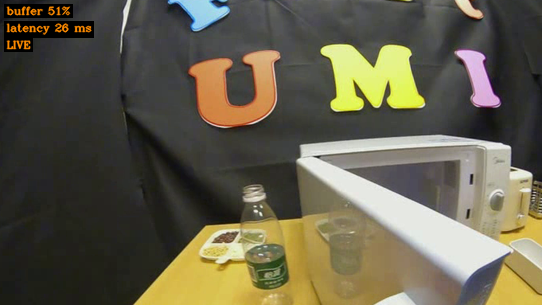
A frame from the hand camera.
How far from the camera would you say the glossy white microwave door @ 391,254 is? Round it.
11 centimeters
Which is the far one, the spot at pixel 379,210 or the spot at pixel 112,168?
the spot at pixel 112,168
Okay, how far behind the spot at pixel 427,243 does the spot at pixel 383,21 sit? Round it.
69 centimeters
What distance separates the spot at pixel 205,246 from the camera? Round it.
54 centimeters
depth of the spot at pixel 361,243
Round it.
15 centimeters
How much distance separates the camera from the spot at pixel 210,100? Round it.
80 centimeters
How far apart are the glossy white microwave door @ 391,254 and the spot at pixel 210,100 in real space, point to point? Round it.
78 centimeters
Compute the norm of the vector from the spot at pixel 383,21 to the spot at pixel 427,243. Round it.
99 centimeters
